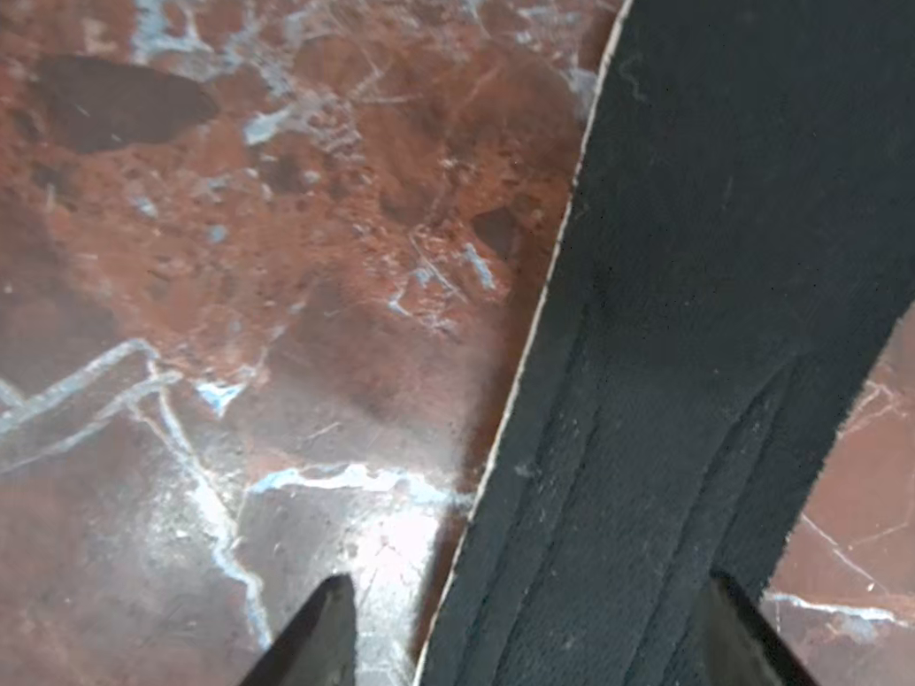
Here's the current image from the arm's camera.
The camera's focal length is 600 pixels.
### Do I correct left or right to get aligned with the black insole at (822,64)?
right

### To point my fingers straight at the black insole, up or down in my image?
up

### What is the depth gap between the gripper fingertips and the black insole, along the approach direction only, in inches? Just the number.
2.2

